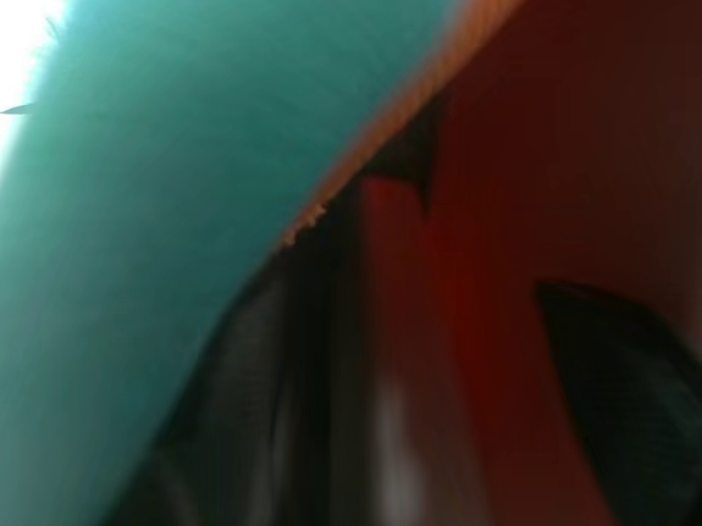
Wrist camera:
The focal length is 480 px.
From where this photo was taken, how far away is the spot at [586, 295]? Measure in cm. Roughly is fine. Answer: From the lens, the spot at [586, 295] is about 9 centimeters away.
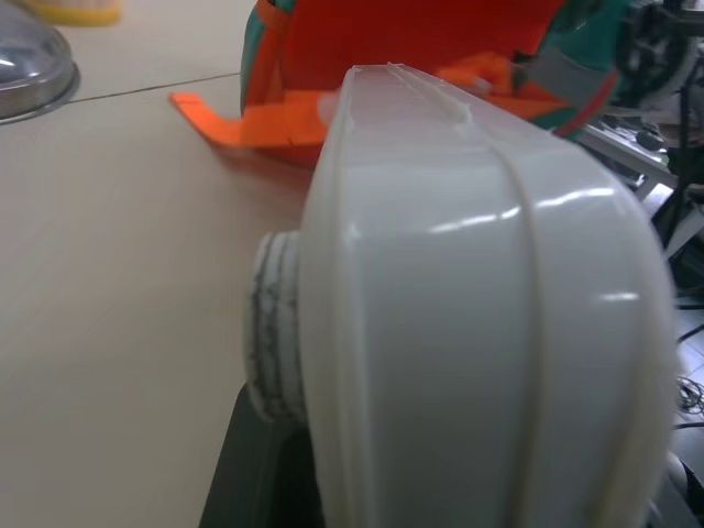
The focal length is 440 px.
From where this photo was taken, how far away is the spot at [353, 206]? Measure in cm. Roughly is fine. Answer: From the lens, the spot at [353, 206] is about 6 centimeters away.
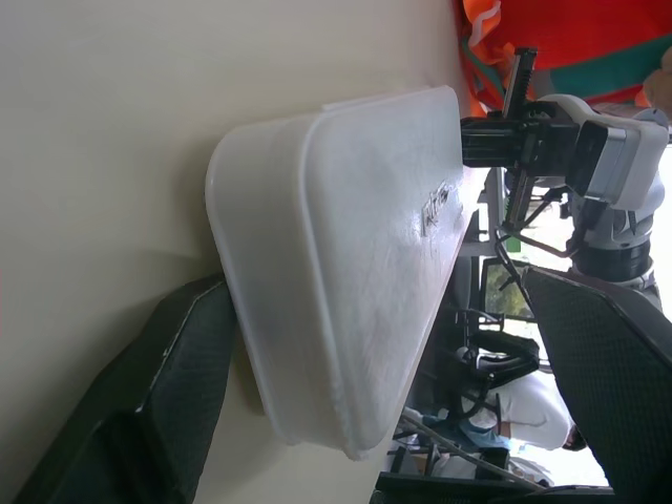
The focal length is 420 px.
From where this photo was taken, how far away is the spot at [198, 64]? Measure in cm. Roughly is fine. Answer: From the lens, the spot at [198, 64] is about 9 centimeters away.
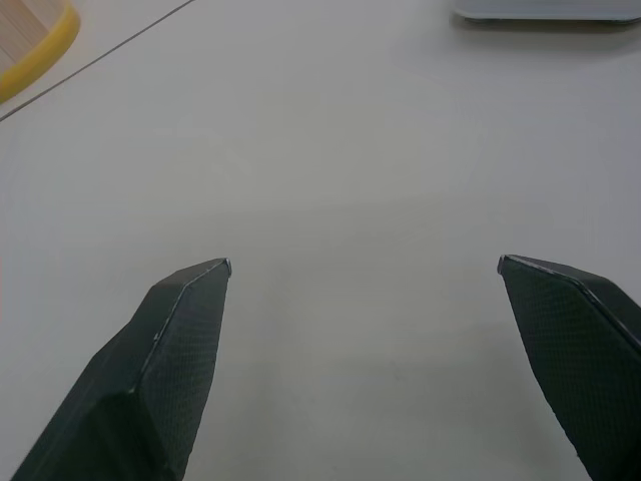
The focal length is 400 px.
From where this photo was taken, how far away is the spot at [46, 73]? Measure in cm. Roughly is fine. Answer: From the lens, the spot at [46, 73] is about 27 centimeters away.
